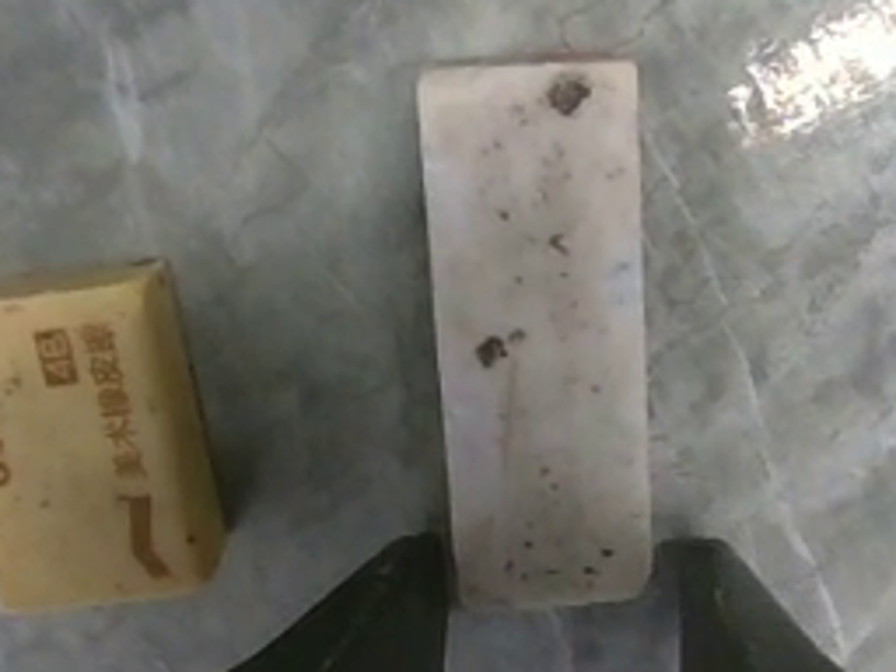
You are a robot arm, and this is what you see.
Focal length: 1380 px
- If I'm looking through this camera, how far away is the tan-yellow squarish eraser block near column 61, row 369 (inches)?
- 5 in.
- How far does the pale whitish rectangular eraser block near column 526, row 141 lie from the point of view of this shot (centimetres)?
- 13 cm.
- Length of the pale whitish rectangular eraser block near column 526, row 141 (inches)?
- 2 in.
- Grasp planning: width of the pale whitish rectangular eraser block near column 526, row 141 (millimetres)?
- 19 mm.
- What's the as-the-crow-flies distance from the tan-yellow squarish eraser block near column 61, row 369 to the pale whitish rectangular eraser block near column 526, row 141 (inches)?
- 2 in.
